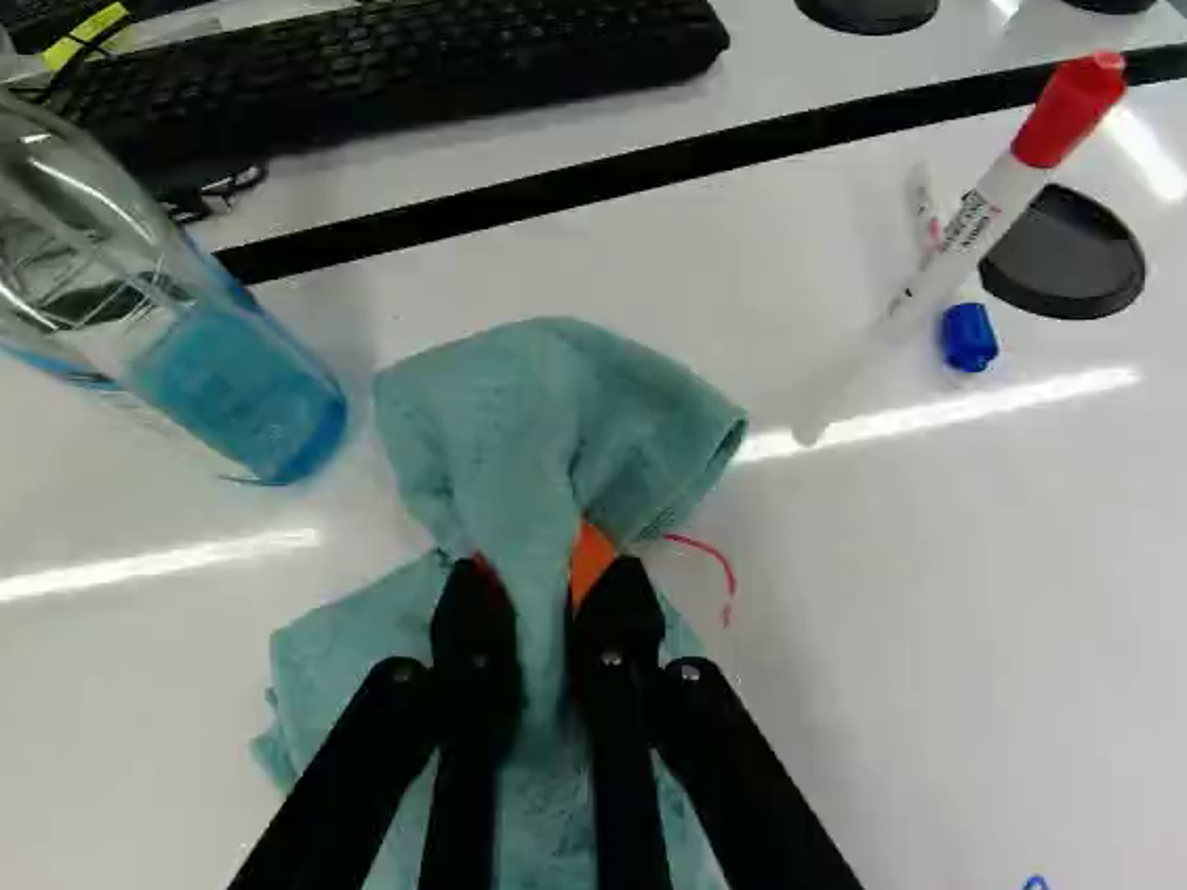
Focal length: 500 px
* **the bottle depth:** 17.8cm
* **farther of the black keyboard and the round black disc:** the black keyboard
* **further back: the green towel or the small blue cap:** the small blue cap
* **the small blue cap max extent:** 3.1cm
